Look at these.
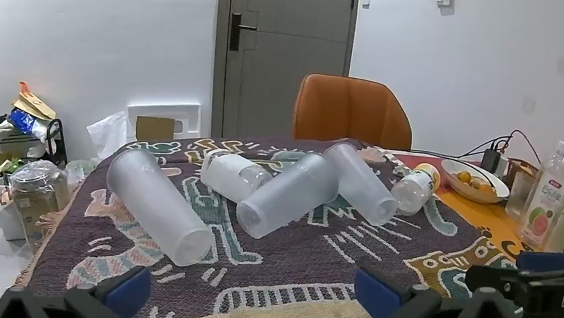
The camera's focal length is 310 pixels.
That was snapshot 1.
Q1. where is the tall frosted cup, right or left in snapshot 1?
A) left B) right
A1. A

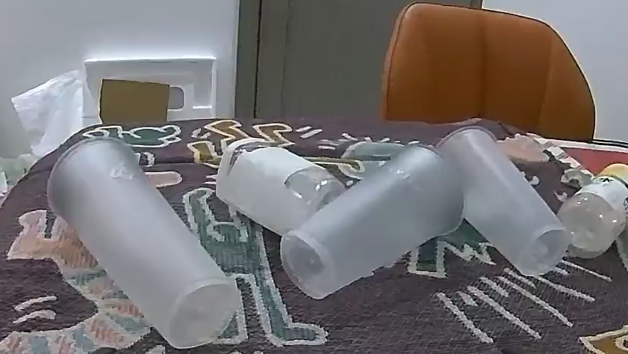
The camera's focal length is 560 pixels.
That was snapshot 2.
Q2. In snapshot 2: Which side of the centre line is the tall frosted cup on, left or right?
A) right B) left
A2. B

